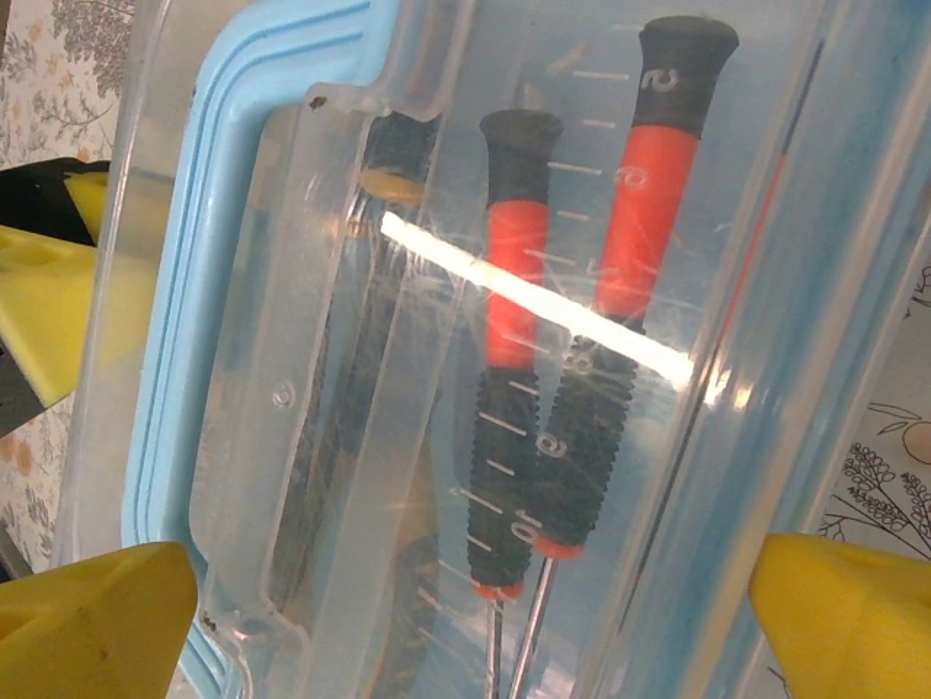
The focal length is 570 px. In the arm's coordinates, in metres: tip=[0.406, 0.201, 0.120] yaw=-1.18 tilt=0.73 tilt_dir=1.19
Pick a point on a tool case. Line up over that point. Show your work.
Tool case: at (502, 364)
Spot straight below the gripper: (527, 538)
Error right in the picture ≈ -0.002 m
Error up in the picture ≈ 0.033 m
Picture right, in the arm's axes = (cos(yaw), sin(yaw)) = (cos(-1.18), sin(-1.18)) = (0.381, -0.925)
Picture up, in the arm's axes = (-sin(yaw), cos(yaw)) = (0.925, 0.381)
Move = error right × picture right + error up × picture up = -0.002 × (0.381, -0.925) + 0.033 × (0.925, 0.381) = (0.030, 0.014) m
Goal = tip + move = (0.406, 0.201) + (0.030, 0.014) = (0.436, 0.215) m
Distance to move = √(0.030² + 0.014²) = 0.033 m
Lined up before the move (within 0.02 m)? 0.033 ≥ 0.02, so no
